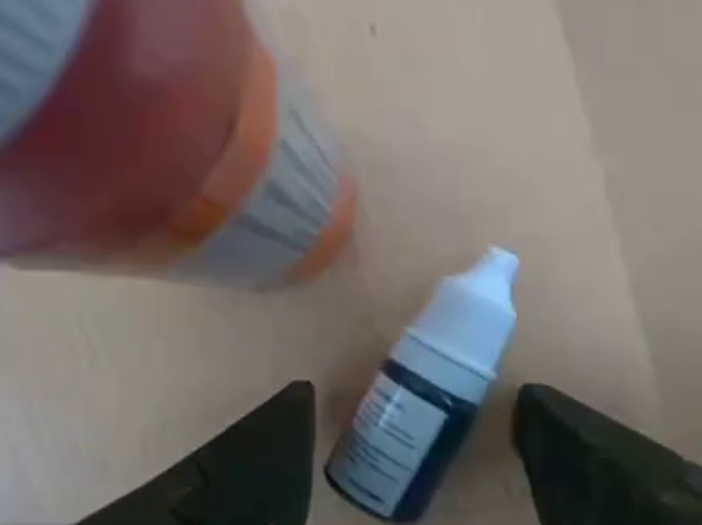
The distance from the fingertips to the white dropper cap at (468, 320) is 22 millimetres.
